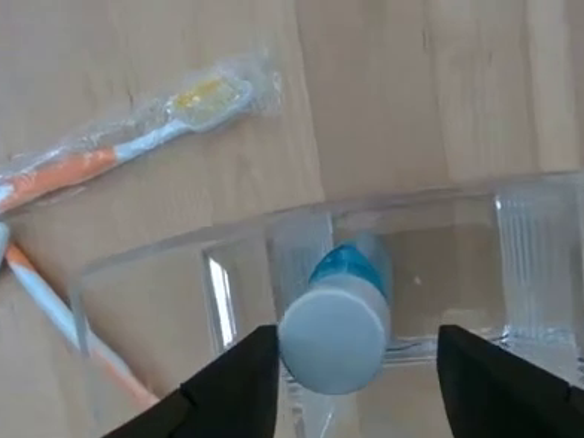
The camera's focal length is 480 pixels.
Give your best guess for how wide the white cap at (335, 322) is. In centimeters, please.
Around 2.1 cm, I'd say.
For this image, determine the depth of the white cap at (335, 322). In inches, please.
It's roughly 3.8 in from the lens.
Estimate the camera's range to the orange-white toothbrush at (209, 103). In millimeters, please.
Close to 188 mm.
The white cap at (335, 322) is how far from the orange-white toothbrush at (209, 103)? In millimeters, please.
126 mm
